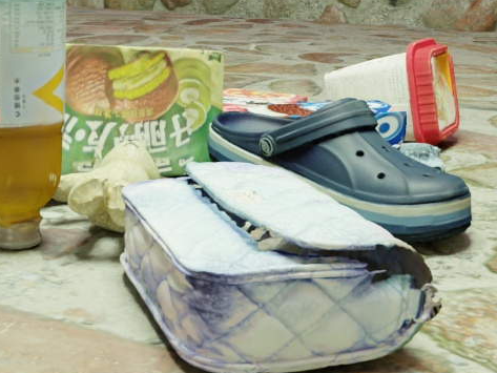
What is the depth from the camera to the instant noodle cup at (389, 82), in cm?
107.8
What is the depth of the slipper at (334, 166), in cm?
77.8
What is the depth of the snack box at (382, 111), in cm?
96.5
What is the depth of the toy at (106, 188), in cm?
71.1
